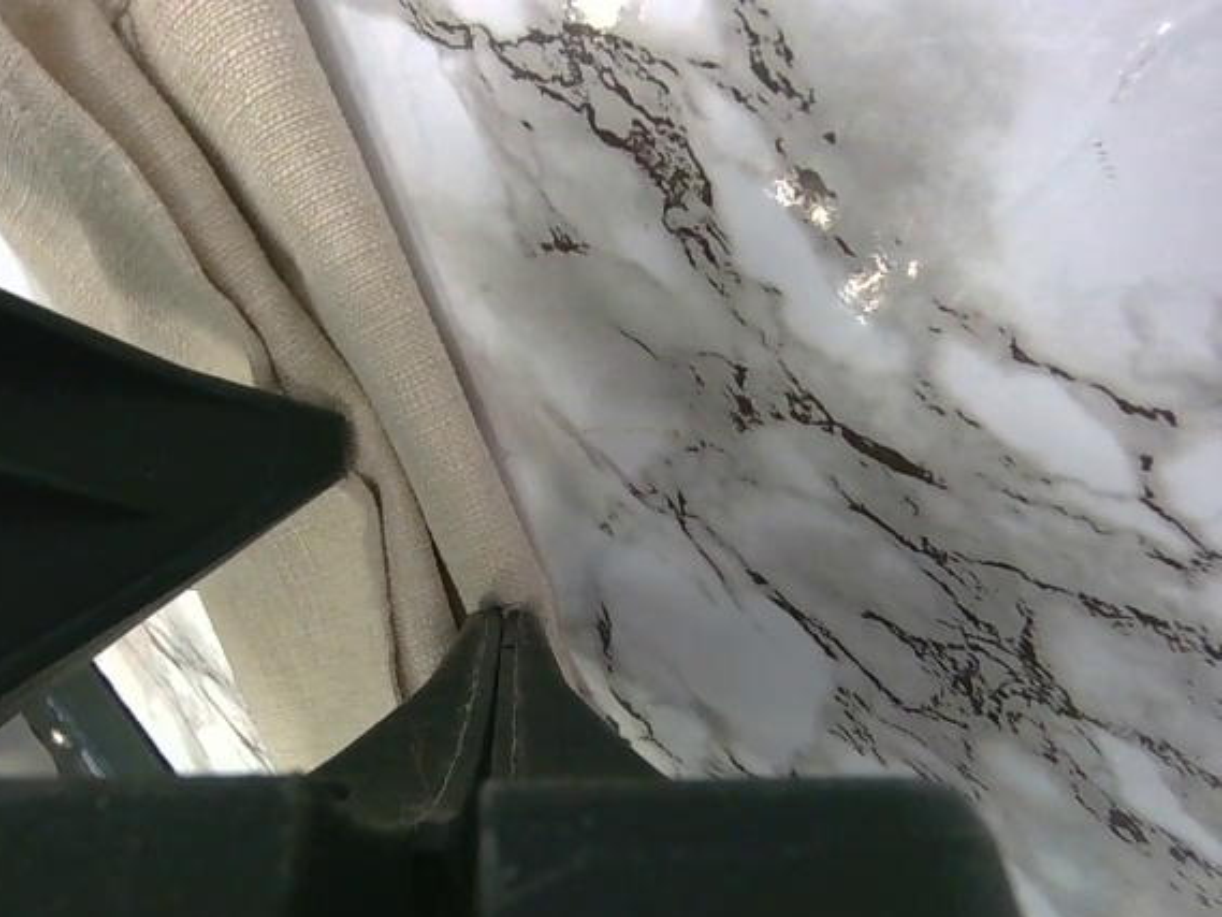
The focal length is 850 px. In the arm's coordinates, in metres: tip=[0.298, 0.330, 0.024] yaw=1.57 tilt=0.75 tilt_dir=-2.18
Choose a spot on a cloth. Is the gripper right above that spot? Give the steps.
Cloth: at (155, 149)
Going straight down, the gripper lands at: (532, 612)
Gap right in the image ≈ -0.064 m
Gap up in the image ≈ 0.078 m
Image right, in the arm's axes = (cos(yaw), sin(yaw)) = (cos(1.57), sin(1.57)) = (0.001, 1.000)
Image up, in the arm's axes = (-sin(yaw), cos(yaw)) = (-1.000, 0.001)
Move = gap right * image right + gap up * image up = -0.064 * (0.001, 1.000) + 0.078 * (-1.000, 0.001) = (-0.078, -0.064) m
Goal = tip + move = (0.298, 0.330) + (-0.078, -0.064) = (0.220, 0.266) m
Distance to move = sqrt((-0.078)^2 + (-0.064)^2) = 0.101 m
Lined up (within 0.02 m)? 0.101 >= 0.02, so no
